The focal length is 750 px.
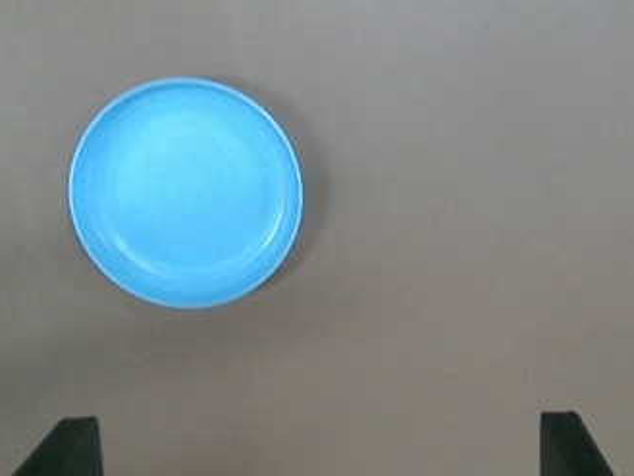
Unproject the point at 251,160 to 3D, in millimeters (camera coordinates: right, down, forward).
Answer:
(-55, -67, 640)

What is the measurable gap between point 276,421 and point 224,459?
0.201 ft

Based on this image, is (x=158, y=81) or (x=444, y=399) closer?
(x=158, y=81)

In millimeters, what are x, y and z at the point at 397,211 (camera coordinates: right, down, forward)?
(72, -25, 654)

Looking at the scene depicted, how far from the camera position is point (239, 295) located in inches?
25.77

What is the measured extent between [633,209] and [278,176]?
0.314m

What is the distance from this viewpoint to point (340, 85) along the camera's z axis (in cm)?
63.0

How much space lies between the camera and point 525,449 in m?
0.702

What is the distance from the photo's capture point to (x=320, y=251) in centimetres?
66.6

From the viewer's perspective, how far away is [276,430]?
0.708 m

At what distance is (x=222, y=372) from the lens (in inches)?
27.44

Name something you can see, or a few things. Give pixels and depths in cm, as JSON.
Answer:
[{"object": "plate", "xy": [187, 191], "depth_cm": 64.9}]

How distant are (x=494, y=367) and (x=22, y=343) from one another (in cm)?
42.5

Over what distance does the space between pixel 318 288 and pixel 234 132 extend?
157 millimetres

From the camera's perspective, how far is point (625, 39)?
23.95 inches

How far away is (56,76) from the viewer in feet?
2.100

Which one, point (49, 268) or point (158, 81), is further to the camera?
point (49, 268)
